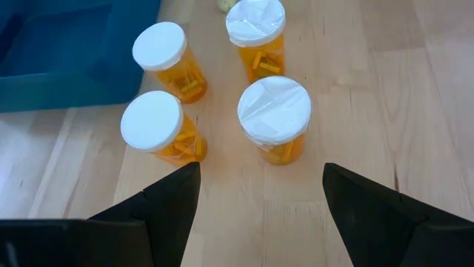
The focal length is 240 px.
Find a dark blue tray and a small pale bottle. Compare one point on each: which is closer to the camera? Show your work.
Dark blue tray: at (86, 26), depth ~ 33.9 cm
Small pale bottle: at (158, 130), depth ~ 16.2 cm
Comparison: 16.2 < 33.9
Answer: small pale bottle
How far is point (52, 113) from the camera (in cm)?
28.7
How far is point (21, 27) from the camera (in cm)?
36.9
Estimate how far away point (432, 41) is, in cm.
21.8
